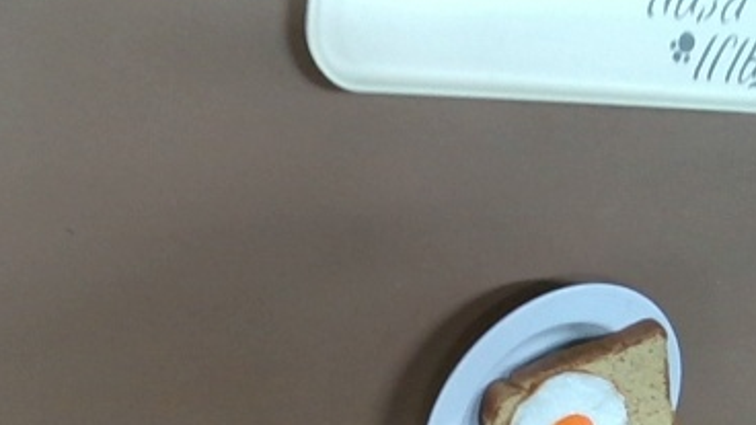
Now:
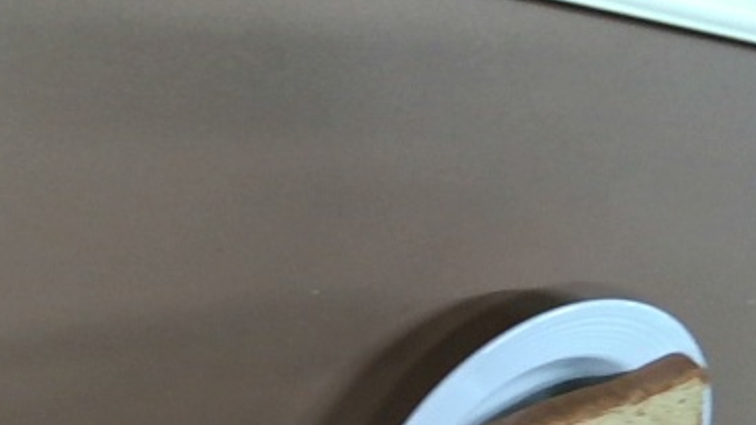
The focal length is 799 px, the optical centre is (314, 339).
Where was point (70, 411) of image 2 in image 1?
[256, 361]
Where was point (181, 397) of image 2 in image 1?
[319, 352]
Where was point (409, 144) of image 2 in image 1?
[454, 193]
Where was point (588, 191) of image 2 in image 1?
[579, 213]
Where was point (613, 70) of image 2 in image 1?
[589, 135]
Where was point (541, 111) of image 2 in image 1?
[541, 166]
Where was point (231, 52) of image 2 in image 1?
[345, 151]
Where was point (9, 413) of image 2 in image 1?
[223, 362]
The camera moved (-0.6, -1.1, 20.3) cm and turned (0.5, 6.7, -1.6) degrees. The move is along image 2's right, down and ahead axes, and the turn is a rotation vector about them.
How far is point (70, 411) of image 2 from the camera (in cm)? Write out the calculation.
In image 1: (256, 361)
Lens distortion: small
Corrected for the turn = (256, 361) rotated by (-0.5, -6.7, 1.6) degrees = (160, 365)
Disparity in x = 160 - 70 = 90 px
Pixels from centre = 160 - 314 = -154 px
Depth = (focal length × move right - pixels from centre × move ahead) / disparity = (799 × (-0.6) - (-154) × 20.3) / 90 = (-479.4 - (-3126.2)) / 90 = 2646.8 / 90 = 29.4 cm
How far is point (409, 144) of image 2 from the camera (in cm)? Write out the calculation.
In image 1: (454, 193)
Lens distortion: small
Corrected for the turn = (454, 193) rotated by (-0.5, -6.7, 1.6) degrees = (363, 205)
Disparity in y = 205 - 144 = 61 px
Pixels from centre = 205 - 339 = -134 px
Depth = (focal length × move down - pixels from centre × move ahead) / disparity = (799 × (-1.1) - (-134) × 20.3) / 61 = (-878.9 - (-2720.2)) / 61 = 1841.3 / 61 = 30.2 cm
